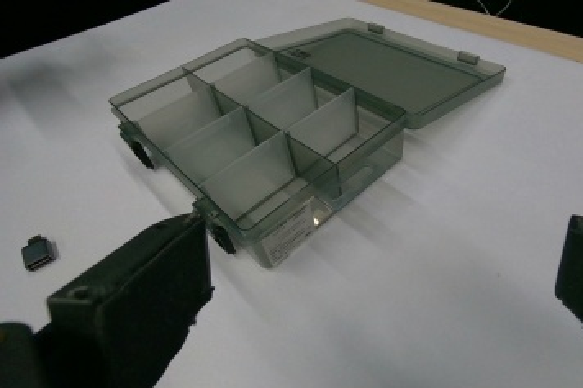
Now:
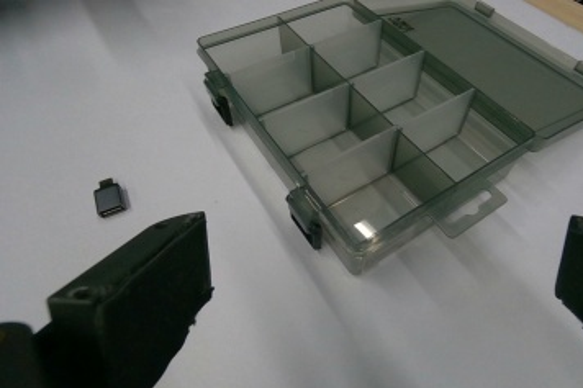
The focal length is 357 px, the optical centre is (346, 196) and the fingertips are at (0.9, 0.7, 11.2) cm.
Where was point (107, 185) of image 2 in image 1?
[35, 241]
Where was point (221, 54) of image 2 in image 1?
[133, 108]
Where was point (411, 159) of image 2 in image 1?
[315, 162]
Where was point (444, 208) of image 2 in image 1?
[331, 189]
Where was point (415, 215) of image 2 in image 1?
[301, 197]
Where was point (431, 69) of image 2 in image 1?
[322, 82]
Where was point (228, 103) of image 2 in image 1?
[143, 148]
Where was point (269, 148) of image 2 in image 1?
[175, 173]
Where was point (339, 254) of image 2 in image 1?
[249, 251]
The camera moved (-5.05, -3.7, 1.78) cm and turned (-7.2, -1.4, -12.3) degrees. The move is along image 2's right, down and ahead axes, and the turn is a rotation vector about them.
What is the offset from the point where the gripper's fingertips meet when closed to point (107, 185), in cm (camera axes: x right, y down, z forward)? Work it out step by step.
In image 1: (35, 241)
Lens distortion: small
With the camera's turn undone = (35, 241) rotated by (7.2, 1.4, 12.3) degrees = (51, 131)
Parallax in x = 51 - 107 = -56 px
Pixels from centre = 51 - 346 = -295 px
Depth = (focal length × move right - pixels from centre × move ahead) / parallax = (357 × (-5.05) - (-295) × 1.78) / (-56) = (-1802.85 - (-525.1)) / (-56) = -1277.75 / (-56) = 22.8 cm
Right of the camera ≈ -15.4 cm
Down from the camera ≈ -0.7 cm
Offset = (right, down, depth) - fingertips = (-15.4, -0.7, 22.8) - (0.9, 0.7, 11.2) = (-16.3, -1.4, 11.6) cm
Would closing now pinch that exact spot? no
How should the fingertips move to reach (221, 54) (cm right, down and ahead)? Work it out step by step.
In image 1: (133, 108)
Lens distortion: small
With the camera's turn undone = (133, 108) rotated by (7.2, 1.4, 12.3) degrees = (164, 16)
Parallax in x = 164 - 221 = -57 px
Pixels from centre = 164 - 346 = -182 px
Depth = (focal length × move right - pixels from centre × move ahead) / parallax = (357 × (-5.05) - (-182) × 1.78) / (-57) = (-1802.85 - (-323.96)) / (-57) = -1478.89 / (-57) = 25.9 cm
Right of the camera = (x - centre x) × depth / focal length = (221 - 346) × 25.9 / 357 = -9.1 cm
Down from the camera = (y - centre y) × depth / focal length = (54 - 196) × 25.9 / 357 = -10.3 cm
Offset = (right, down, depth) - fingertips = (-9.1, -10.3, 25.9) - (0.9, 0.7, 11.2) = (-10.0, -11.0, 14.7) cm
Would closing now pinch that exact spot? no
